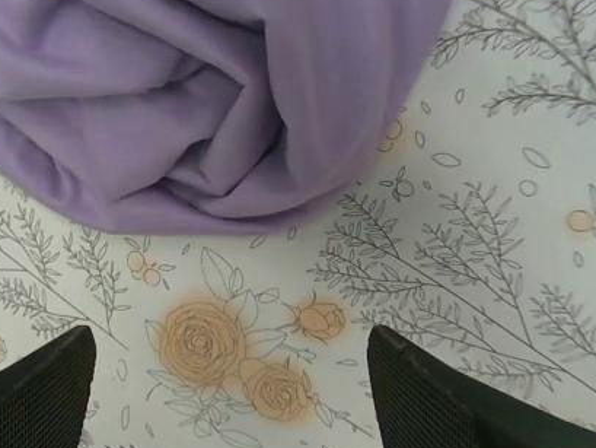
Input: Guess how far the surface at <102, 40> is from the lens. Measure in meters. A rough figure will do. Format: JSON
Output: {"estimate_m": 0.17}
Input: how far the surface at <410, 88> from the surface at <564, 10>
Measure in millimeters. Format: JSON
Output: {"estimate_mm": 58}
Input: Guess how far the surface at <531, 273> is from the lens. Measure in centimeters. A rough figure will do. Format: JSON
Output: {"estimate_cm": 23}
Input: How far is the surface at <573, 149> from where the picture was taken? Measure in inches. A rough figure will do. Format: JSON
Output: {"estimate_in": 9}
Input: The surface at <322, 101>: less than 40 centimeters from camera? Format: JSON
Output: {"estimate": true}
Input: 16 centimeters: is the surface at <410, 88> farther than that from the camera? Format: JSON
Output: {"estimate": true}
